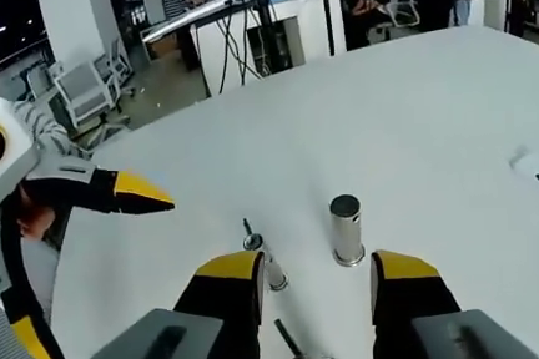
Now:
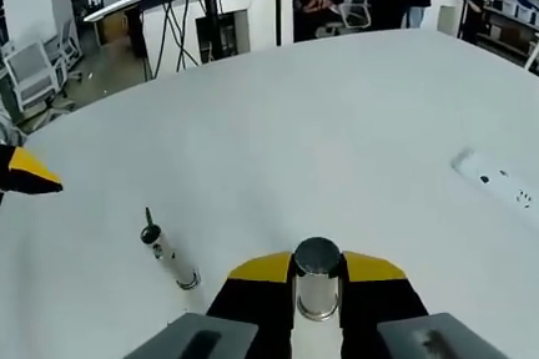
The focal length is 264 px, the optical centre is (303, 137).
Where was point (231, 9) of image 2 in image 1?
[281, 17]
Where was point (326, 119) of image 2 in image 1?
[390, 125]
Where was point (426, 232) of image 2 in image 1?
[485, 230]
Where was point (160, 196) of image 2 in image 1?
[238, 206]
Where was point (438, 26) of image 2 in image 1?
[485, 19]
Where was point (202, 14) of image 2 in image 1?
[254, 25]
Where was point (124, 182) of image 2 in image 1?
[200, 194]
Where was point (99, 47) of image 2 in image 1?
[149, 62]
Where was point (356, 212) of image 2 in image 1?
[423, 214]
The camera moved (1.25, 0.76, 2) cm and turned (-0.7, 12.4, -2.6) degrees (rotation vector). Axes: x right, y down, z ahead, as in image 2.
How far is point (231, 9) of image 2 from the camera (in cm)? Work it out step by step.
Same point in image 1: (281, 17)
Lens distortion: too large to triangulate
Depth by eye ≈ 174.1 cm
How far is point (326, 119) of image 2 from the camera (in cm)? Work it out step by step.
Same point in image 1: (390, 125)
Lens distortion: small
Without the rotation = (390, 125) rotated by (0.7, -12.4, 2.6) degrees = (331, 125)
Parallax in y = 125 - 119 = 6 px, too small to triangulate
Depth by eye ≈ 32.8 cm
